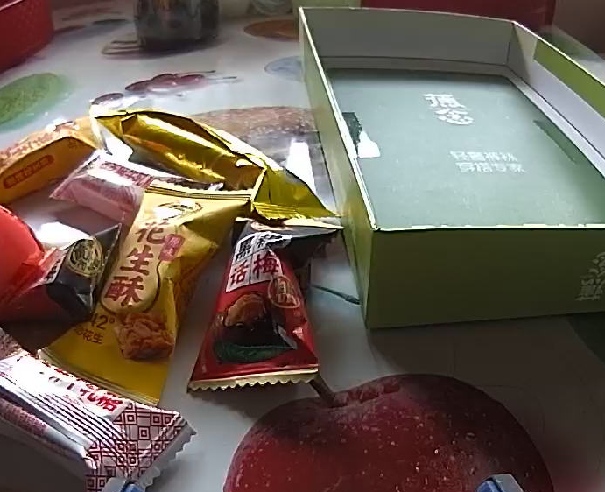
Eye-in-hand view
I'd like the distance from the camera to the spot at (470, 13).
435 mm
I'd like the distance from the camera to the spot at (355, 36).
336 mm
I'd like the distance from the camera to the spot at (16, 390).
121 mm
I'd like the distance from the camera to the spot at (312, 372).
135 mm
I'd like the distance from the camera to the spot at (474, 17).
332 mm
